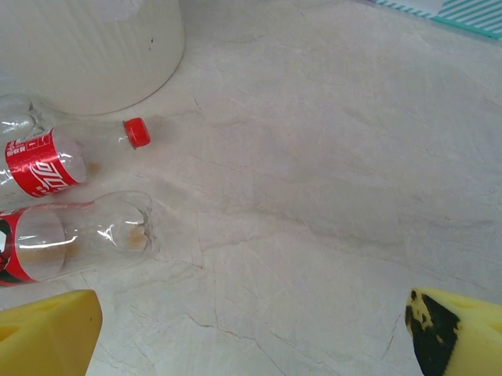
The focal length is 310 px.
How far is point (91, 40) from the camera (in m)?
0.28
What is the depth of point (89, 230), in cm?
31.4
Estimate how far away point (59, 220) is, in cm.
28.2
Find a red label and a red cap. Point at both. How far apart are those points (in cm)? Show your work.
Red label: at (35, 166), depth ≈ 28.8 cm
Red cap: at (136, 129), depth ≈ 31.7 cm
Gap in the image plane ≈ 9.5 cm
Depth gap = 31.7 - 28.8 = 2.9 cm
Distance = √(gap in the image plane² + depth gap²) = √(9.5² + 2.9²) = 9.9 cm
